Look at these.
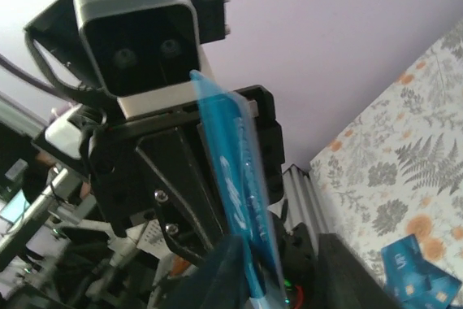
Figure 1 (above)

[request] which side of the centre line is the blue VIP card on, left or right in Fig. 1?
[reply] right
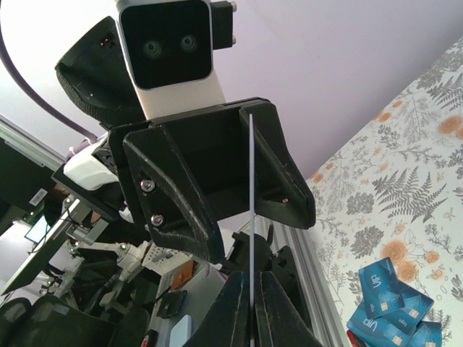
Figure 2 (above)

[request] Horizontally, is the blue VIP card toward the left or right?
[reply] right
